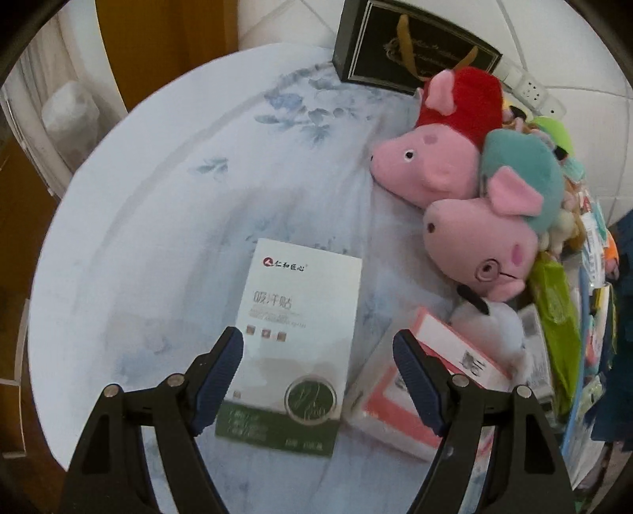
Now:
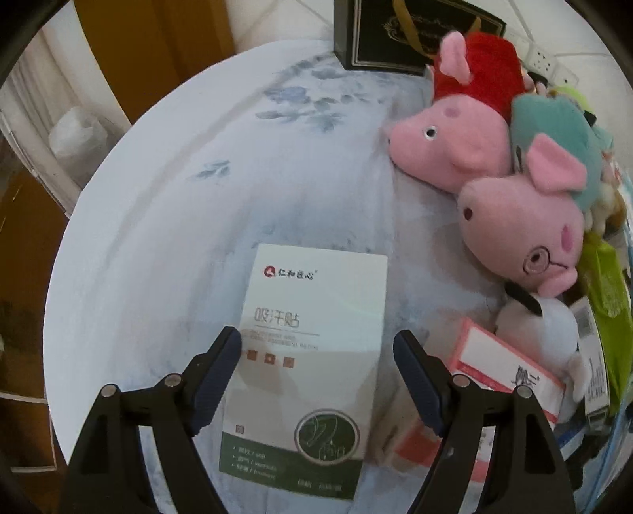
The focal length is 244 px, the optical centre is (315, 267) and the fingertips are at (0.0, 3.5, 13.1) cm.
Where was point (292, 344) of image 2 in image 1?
[285, 322]
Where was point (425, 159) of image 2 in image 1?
[400, 177]
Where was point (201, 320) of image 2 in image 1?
[199, 300]
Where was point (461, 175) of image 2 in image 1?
[430, 194]
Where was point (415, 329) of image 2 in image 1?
[381, 317]
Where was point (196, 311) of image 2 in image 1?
[194, 293]
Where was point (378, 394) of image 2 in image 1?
[350, 364]
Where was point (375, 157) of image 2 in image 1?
[357, 170]
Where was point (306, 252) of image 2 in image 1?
[298, 248]
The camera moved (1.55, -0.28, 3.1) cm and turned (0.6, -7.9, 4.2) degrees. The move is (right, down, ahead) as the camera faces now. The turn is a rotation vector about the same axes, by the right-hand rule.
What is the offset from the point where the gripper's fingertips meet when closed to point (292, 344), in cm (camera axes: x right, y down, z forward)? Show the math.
Same point in image 1: (285, 322)
Lens distortion: small
Without the rotation = (285, 322) rotated by (-0.6, 7.9, -4.2) degrees = (323, 325)
Disparity in x = 323 − 292 = 31 px
Pixels from centre = 323 − 315 = 8 px
Depth = (focal length × move right − pixels from centre × move ahead) / disparity = (244 × 1.55 − 8 × 3.1) / 31 = (378.2 − 24.8) / 31 = 353.4 / 31 = 11.4 cm
Right of the camera ≈ -1.1 cm
Down from the camera ≈ 3.8 cm
Offset = (right, down, depth) − fingertips = (-1.1, 3.8, 11.4) − (0.0, 3.5, 13.1) = (-1.1, 0.3, -1.7) cm
Between the fingers? yes
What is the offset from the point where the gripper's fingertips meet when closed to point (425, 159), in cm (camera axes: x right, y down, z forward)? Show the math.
Same point in image 1: (400, 177)
Lens distortion: too large to triangulate
Estimated depth ≈ 16.2 cm
Right of the camera ≈ 8.5 cm
Down from the camera ≈ -8.4 cm
Offset = (right, down, depth) − fingertips = (8.5, -8.4, 16.2) − (0.0, 3.5, 13.1) = (8.5, -11.9, 3.1) cm
Between the fingers? no
